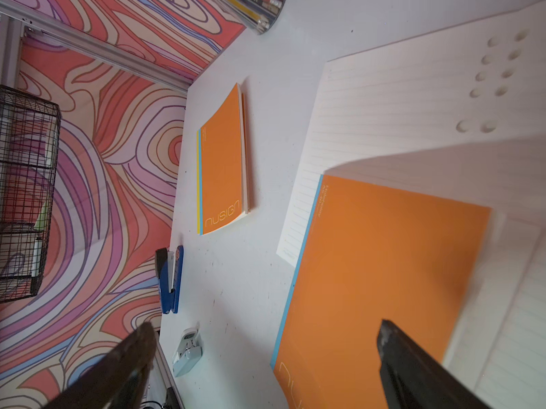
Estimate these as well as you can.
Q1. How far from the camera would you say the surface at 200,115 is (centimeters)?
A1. 57.6

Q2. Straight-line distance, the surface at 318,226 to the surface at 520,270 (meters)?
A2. 0.143

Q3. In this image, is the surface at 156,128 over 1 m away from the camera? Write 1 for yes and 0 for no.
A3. 0

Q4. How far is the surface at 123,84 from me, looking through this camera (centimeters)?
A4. 64.3

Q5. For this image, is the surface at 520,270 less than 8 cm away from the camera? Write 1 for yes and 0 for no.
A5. 0

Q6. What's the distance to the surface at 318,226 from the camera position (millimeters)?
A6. 239

